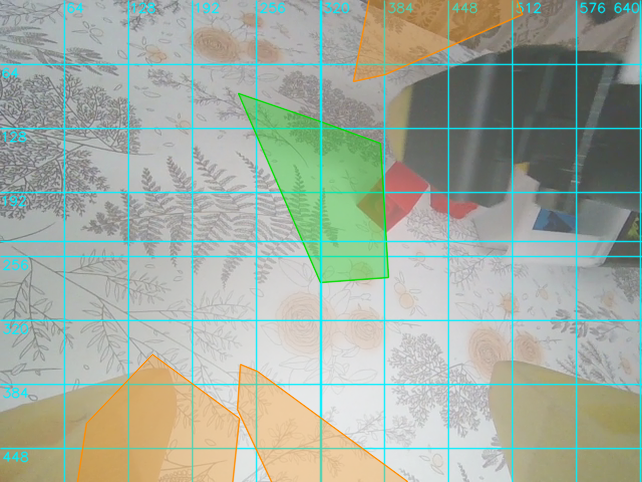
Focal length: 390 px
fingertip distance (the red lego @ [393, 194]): 20.5 centimetres
